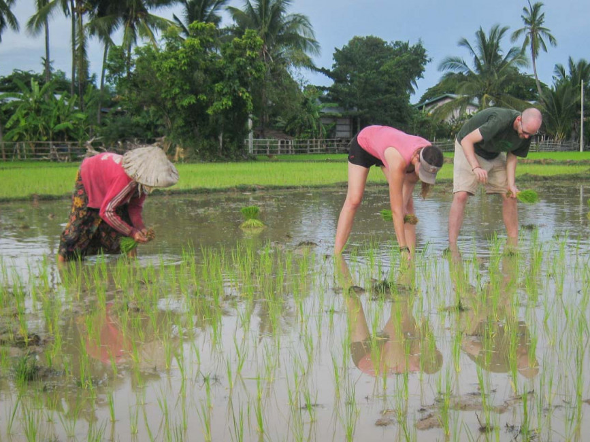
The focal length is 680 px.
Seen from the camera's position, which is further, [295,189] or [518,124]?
[295,189]

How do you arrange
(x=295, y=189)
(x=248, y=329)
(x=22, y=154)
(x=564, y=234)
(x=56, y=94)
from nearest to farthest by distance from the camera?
(x=248, y=329), (x=564, y=234), (x=295, y=189), (x=22, y=154), (x=56, y=94)

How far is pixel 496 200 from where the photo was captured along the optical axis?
973 cm

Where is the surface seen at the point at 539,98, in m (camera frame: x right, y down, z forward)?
(14.11, -7.06, 39.47)

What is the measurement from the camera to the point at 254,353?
291 centimetres

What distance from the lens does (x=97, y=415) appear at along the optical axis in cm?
230

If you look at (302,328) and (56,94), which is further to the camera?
(56,94)

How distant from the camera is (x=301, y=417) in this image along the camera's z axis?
2260 mm

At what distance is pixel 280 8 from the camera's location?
27536mm

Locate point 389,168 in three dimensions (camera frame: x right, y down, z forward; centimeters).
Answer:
(58, -32, 421)

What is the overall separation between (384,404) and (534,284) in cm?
196

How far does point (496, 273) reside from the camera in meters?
4.39

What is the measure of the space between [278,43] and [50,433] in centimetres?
2718

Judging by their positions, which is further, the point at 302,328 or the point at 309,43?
the point at 309,43

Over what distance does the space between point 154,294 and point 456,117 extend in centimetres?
3781

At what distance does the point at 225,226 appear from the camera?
7138 mm

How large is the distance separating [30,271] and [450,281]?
8.81 feet

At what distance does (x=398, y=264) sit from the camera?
470 centimetres

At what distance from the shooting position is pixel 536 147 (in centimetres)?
3738

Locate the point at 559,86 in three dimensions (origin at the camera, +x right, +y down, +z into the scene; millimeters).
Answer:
(14666, -7445, 37836)

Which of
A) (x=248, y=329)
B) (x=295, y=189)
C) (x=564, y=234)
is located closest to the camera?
(x=248, y=329)

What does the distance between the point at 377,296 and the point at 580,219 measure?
432 cm

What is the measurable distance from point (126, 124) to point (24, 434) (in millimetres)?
24477
